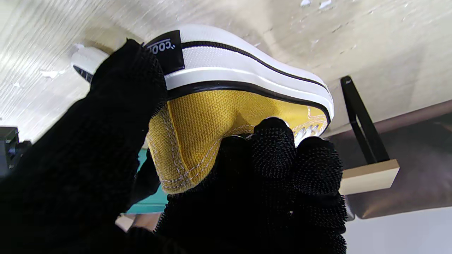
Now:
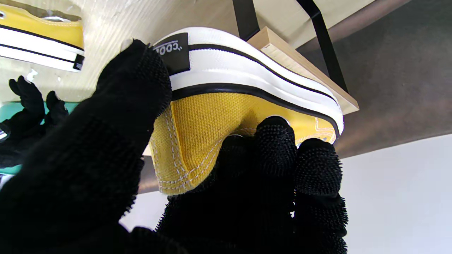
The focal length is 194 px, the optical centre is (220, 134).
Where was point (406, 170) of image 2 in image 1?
[422, 223]
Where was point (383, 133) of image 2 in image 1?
[405, 198]
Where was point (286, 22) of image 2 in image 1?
[338, 121]
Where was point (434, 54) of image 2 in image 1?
[427, 157]
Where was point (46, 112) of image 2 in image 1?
hidden
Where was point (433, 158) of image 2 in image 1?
[436, 216]
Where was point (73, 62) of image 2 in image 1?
hidden
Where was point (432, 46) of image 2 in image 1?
[425, 152]
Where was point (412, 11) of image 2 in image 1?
[411, 130]
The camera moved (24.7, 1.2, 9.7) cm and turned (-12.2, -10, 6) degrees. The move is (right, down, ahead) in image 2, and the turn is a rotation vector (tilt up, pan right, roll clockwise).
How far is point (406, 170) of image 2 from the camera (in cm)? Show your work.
Match in image 1: (422, 223)
Lens distortion: too large to triangulate
Depth by eye ≈ 21.3 cm
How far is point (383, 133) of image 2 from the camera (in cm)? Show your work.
Match in image 1: (405, 198)
Lens distortion: small
Corrected for the turn = (405, 198) rotated by (12.2, 10, -6) degrees = (478, 139)
Disparity in x = 478 - 383 = 95 px
Pixels from centre = 478 - 220 = 258 px
Depth = (focal length × move right - pixels from centre × move ahead) / disparity = (194 × 24.7 - 258 × 9.7) / 95 = (4791.8 - 2502.6) / 95 = 2289.2 / 95 = 24.1 cm
